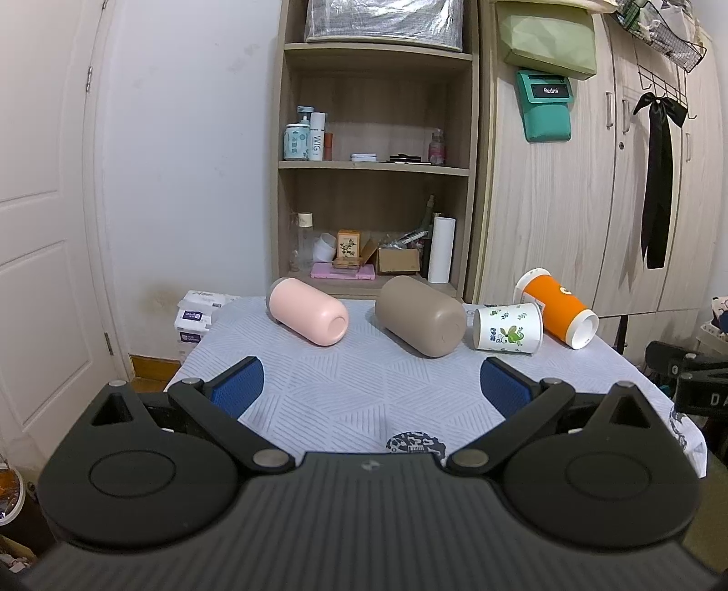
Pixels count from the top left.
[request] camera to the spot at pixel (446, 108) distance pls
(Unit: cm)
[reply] 93.2 cm
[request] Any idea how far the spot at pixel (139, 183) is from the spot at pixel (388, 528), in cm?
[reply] 141.5 cm
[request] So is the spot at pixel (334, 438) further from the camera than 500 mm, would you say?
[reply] No
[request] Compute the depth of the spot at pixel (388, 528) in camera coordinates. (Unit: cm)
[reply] 3.9 cm
